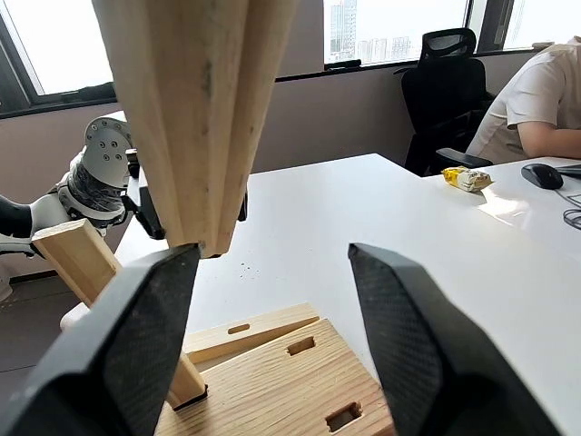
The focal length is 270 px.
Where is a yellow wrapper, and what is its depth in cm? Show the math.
Position in the image: (473, 181)
Opposite edges: (464, 190), (469, 169)
Size in pixels = √((469 - 464)² + (190 - 169)²) = 22 px
Actual size ≈ 5.0 cm
Distance from the camera = focal length × actual size / size in pixels = 270 × 5.0 / 22 = 61.4 cm
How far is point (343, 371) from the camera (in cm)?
30.1
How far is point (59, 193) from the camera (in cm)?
34.8
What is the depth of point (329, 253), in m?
0.51
